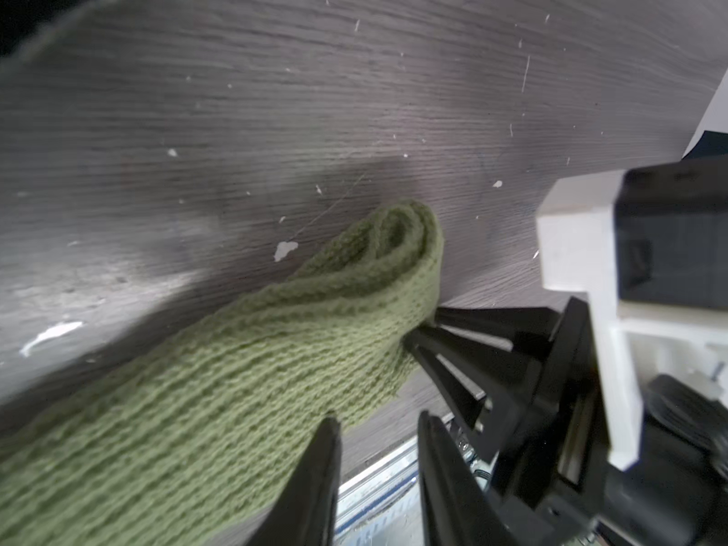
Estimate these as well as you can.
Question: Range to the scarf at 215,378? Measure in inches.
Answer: The scarf at 215,378 lies at roughly 4.7 in from the camera.

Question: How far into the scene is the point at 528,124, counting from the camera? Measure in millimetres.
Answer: Relative to the camera, the point at 528,124 sits at a depth of 178 mm.

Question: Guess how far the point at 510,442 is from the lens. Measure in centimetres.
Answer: The point at 510,442 lies at roughly 13.3 cm from the camera.

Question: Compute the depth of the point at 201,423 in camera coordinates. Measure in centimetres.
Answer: In this image, the depth of the point at 201,423 is roughly 12.1 cm.

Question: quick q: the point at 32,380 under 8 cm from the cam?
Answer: No.

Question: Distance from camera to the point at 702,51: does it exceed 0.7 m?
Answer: No.

